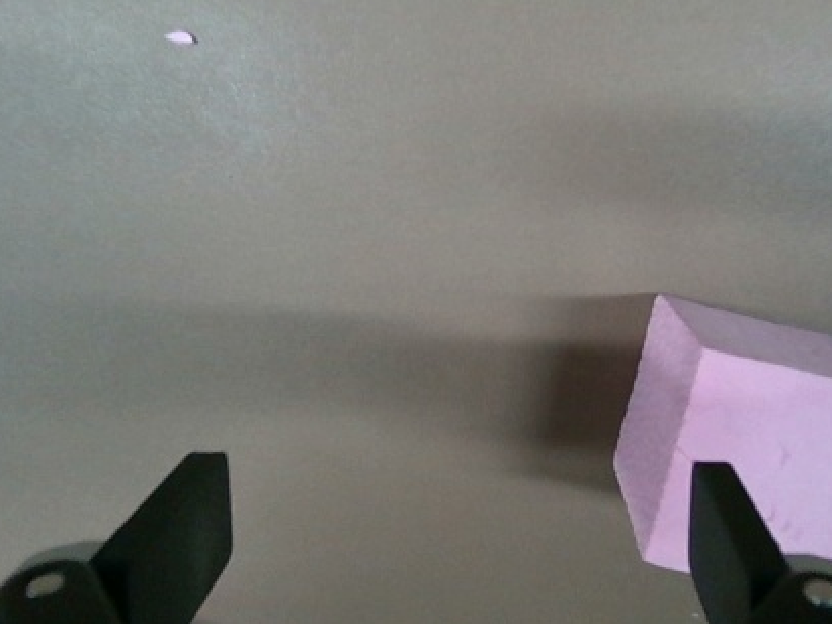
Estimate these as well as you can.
Are the gripper and the pink block at x=820, y=428 aligned to within 0.04 meters? Answer: no
Along the approach axis only, how far from the fingertips to the pink block at x=820, y=428, in metres? Leave out the unit. Answer: 0.035
